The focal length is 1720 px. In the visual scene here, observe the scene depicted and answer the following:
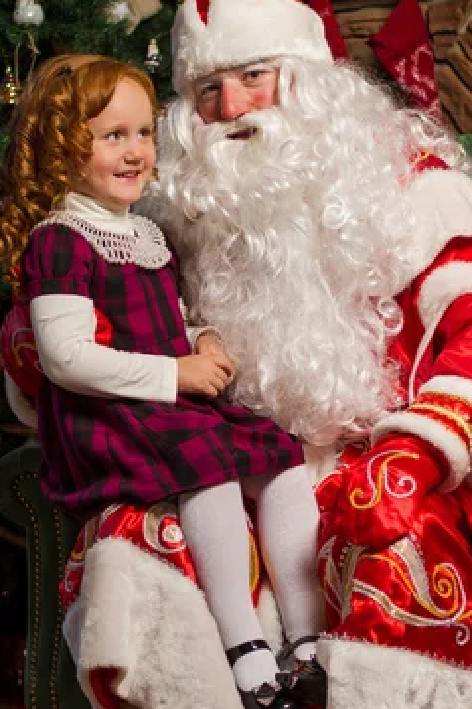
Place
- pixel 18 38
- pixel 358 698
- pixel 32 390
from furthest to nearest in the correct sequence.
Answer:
pixel 18 38, pixel 32 390, pixel 358 698

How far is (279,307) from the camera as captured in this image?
259 cm

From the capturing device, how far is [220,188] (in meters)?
2.64

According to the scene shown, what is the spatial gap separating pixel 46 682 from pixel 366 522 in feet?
2.46

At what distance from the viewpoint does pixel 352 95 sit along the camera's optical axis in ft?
9.03

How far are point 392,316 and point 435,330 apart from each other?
97 mm

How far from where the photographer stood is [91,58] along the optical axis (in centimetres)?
258

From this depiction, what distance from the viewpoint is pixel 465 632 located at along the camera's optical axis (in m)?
2.33

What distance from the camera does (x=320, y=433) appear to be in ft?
8.41

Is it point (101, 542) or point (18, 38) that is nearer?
point (101, 542)

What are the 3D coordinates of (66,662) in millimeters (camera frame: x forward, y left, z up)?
(2768, 273, -495)

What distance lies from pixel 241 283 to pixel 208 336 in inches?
4.4

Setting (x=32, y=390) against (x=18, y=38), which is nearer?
(x=32, y=390)

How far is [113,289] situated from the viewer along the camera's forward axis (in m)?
2.51

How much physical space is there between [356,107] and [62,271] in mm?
592

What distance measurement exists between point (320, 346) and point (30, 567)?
66 centimetres

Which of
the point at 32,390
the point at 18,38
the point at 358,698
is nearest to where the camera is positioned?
the point at 358,698

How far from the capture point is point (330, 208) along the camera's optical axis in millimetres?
2623

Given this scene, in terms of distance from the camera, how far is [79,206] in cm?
254

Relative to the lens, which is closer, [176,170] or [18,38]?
[176,170]

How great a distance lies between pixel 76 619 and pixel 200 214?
0.65 metres

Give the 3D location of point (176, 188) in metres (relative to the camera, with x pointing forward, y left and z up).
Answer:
(2.69, 0.09, 0.26)

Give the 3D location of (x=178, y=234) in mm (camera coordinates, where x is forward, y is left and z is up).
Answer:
(2720, 90, 190)
